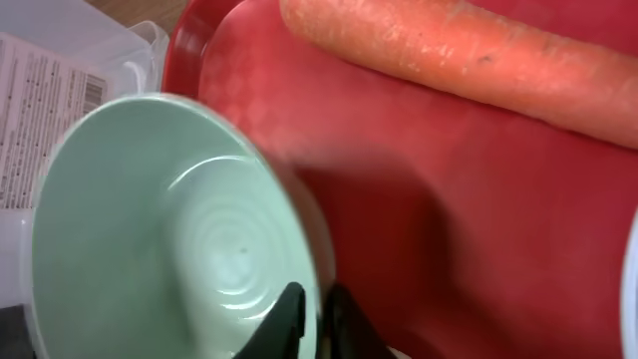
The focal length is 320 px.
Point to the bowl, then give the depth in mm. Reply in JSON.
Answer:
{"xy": [170, 229], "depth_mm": 140}

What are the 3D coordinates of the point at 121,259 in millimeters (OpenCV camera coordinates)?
(-81, 34, 134)

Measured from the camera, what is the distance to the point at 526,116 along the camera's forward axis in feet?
0.33

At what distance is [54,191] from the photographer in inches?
4.50

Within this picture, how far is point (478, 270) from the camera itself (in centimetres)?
10.1

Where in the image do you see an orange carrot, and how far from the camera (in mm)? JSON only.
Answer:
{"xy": [469, 55], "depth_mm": 91}

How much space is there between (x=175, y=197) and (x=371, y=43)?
0.10 meters

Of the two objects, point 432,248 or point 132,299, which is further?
point 132,299

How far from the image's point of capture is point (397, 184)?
120mm

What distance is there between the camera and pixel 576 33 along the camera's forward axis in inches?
3.86

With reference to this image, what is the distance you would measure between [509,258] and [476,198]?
20 millimetres

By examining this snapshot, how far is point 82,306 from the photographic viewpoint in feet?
0.41

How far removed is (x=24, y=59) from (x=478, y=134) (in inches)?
7.85

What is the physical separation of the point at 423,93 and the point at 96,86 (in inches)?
6.87

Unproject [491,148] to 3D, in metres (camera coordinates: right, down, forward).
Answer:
(0.058, -0.010, 0.105)

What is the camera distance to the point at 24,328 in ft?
0.55

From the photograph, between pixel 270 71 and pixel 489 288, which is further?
pixel 270 71

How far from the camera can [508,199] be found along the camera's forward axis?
0.329 feet
